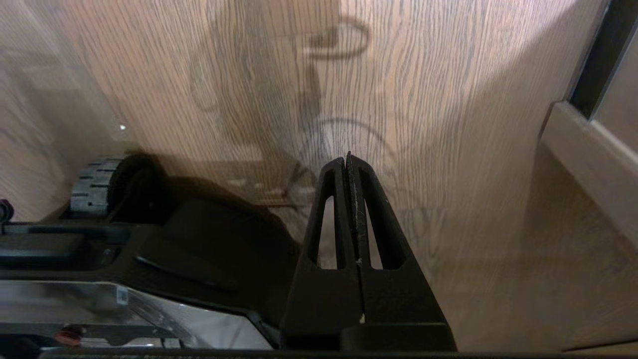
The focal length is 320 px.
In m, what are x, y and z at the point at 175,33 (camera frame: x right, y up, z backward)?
(-0.171, 0.174, -0.387)

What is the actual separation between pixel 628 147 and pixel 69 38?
0.638 m

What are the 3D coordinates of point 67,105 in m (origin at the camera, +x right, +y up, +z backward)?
(-0.355, 0.101, -0.455)

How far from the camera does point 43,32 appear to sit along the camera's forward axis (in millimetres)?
393

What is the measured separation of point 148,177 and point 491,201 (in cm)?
54.0

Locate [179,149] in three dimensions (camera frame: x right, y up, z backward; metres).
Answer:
(-0.212, 0.043, -0.496)

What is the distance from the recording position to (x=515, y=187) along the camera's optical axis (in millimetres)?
498

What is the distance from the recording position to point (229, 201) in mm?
559

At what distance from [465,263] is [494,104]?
34.5 cm

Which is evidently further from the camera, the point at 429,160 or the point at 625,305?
the point at 625,305

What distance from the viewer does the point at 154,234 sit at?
14.84 inches

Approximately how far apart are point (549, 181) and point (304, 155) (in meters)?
0.380

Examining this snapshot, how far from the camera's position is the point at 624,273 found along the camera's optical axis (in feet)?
2.007

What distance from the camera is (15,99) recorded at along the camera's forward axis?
453mm

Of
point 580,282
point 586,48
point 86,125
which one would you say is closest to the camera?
point 586,48

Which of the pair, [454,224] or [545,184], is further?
[454,224]

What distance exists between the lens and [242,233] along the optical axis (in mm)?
490

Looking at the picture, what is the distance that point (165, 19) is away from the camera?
14.91 inches

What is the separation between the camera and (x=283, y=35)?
15.20 inches

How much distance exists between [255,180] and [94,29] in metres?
0.286

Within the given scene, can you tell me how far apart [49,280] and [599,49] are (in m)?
0.631

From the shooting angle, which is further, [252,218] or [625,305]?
[625,305]

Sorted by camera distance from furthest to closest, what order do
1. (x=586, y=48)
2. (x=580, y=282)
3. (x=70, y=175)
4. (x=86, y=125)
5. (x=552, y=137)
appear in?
(x=580, y=282) > (x=70, y=175) > (x=86, y=125) > (x=552, y=137) > (x=586, y=48)
